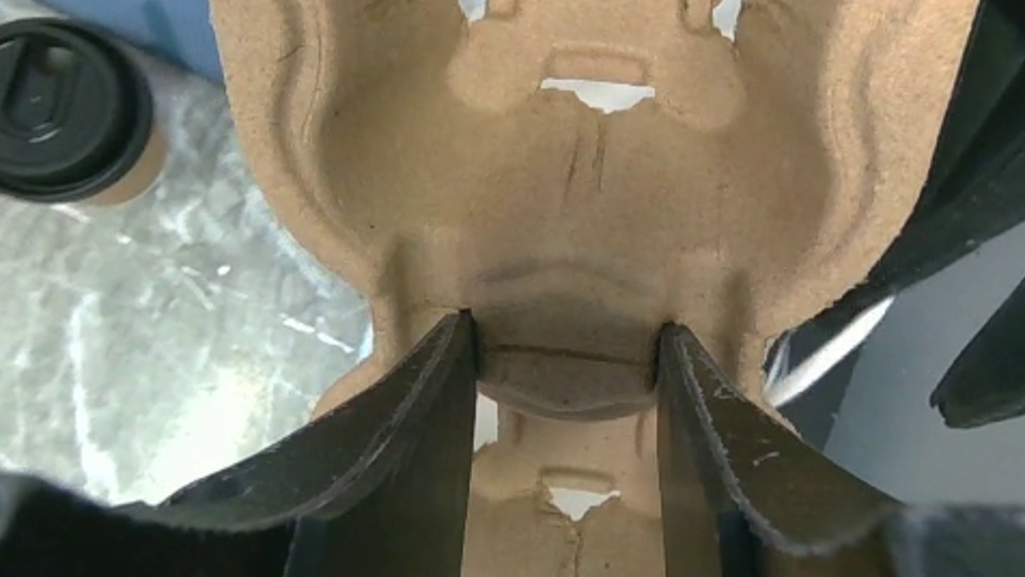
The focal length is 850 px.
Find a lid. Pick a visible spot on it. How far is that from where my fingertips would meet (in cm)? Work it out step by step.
Where the fingertips would meet: pixel (573, 342), depth ≈ 14.9 cm
Lid: pixel (46, 108), depth ≈ 38.1 cm
Ahead = object depth − fingertip depth = 38.1 − 14.9 = 23.2 cm
Right of the fingertips ≈ -25.0 cm
Down from the fingertips ≈ -7.9 cm
Straight-line distance = √(ahead² + right² + down²) = √(23.2² + (-25.0)² + (-7.9)²) = 35.0 cm
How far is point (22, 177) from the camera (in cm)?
37.5
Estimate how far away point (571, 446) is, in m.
0.18
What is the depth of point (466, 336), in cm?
13.3
